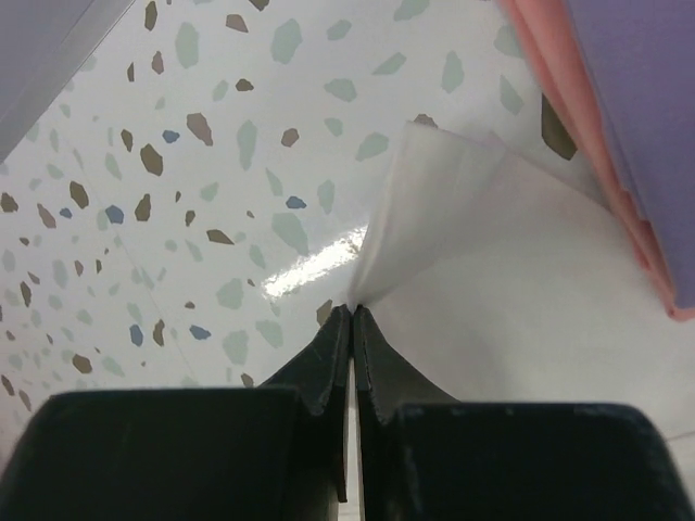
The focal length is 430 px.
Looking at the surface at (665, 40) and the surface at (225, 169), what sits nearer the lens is the surface at (665, 40).
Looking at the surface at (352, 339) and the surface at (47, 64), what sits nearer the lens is the surface at (352, 339).
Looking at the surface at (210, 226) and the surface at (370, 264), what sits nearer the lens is the surface at (370, 264).
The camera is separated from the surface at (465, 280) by 19 centimetres.
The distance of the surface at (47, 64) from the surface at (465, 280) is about 28 centimetres.
